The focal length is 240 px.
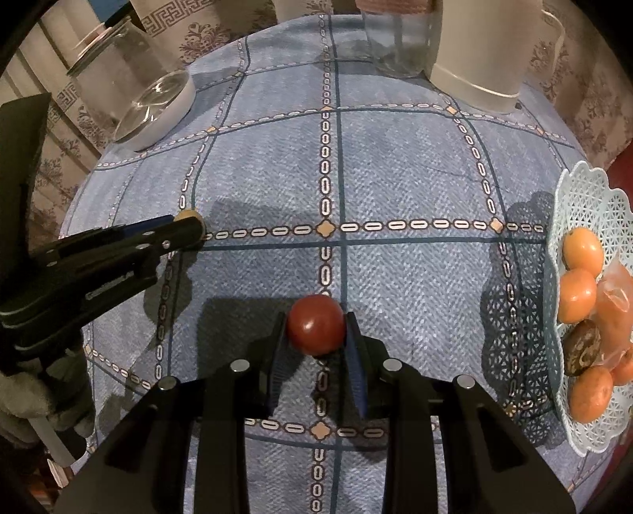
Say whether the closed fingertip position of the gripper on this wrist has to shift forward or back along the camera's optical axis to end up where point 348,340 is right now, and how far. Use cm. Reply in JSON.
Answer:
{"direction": "back", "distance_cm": 2.4}

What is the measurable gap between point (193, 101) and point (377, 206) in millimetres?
315

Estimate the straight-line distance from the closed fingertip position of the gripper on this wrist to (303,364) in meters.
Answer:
0.028

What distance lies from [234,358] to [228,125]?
23.0 cm

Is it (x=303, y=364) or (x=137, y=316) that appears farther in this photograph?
(x=137, y=316)

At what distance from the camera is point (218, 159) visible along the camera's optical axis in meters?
0.203

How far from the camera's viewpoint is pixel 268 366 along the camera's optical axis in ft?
0.258

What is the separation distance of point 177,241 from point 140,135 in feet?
0.765

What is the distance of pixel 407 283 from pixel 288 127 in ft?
0.550

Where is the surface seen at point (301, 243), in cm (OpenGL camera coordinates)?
(-0.8, 1.0, -16.2)

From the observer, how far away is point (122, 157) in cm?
26.5

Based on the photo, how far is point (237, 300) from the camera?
0.157 m

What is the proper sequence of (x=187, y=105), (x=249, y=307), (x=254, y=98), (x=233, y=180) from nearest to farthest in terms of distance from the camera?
(x=249, y=307)
(x=233, y=180)
(x=254, y=98)
(x=187, y=105)

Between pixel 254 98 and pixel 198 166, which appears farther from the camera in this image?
pixel 254 98

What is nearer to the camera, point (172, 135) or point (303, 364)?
point (303, 364)

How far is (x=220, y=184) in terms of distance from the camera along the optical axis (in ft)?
0.623

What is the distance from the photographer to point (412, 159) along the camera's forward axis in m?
0.165

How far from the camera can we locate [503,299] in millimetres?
123

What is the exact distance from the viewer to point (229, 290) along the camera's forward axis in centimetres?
16.0

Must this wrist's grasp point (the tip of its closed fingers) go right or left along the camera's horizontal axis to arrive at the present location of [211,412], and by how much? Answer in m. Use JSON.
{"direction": "left", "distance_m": 0.030}

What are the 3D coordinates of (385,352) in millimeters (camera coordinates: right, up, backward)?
(29, -38, -90)

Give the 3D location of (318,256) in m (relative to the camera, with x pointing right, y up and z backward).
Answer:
(0.003, 0.002, -0.157)

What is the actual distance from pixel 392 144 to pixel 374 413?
0.183 m

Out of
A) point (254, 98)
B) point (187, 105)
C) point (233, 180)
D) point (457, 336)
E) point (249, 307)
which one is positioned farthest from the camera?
point (187, 105)

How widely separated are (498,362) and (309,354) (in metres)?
0.120

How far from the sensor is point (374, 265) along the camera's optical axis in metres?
0.147

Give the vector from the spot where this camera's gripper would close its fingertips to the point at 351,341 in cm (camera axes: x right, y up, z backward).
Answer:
(1.5, 0.1, 2.9)
